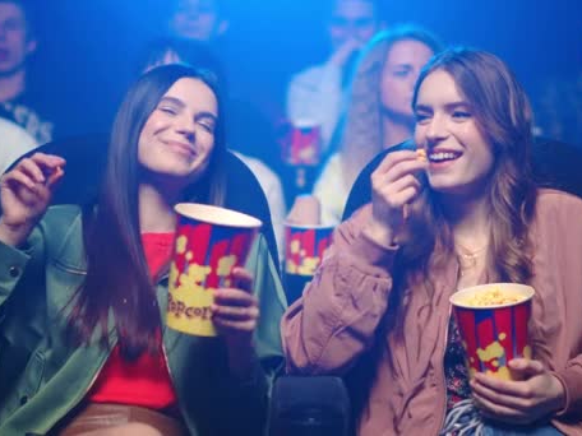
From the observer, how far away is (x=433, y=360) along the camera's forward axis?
5.92 ft

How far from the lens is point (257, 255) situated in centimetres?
198

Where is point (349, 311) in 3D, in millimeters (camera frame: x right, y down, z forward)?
(138, 222, 1735)

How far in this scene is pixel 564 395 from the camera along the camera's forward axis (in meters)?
1.63

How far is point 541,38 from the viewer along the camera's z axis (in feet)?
16.6

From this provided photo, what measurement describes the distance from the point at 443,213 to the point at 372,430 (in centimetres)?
62

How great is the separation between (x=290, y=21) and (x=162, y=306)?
3.64m

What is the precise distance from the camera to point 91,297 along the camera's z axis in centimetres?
186

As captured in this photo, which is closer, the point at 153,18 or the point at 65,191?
the point at 65,191

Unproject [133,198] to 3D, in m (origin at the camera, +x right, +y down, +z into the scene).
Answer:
(-0.42, -0.05, 1.98)

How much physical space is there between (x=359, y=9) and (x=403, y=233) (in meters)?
3.22

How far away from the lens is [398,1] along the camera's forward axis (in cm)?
506

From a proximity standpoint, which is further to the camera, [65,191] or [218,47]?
[218,47]

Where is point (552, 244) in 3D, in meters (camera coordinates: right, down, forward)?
(0.67, 0.07, 1.89)

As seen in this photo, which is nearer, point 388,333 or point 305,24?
point 388,333

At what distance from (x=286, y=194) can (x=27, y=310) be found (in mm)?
2375

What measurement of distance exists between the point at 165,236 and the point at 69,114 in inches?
121

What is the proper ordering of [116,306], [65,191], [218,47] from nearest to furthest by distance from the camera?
[116,306] → [65,191] → [218,47]

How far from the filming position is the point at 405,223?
189cm

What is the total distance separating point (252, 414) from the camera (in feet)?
5.83

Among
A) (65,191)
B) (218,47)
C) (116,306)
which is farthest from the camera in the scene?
(218,47)

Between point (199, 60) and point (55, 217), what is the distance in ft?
5.51

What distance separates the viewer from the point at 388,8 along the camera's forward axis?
506cm
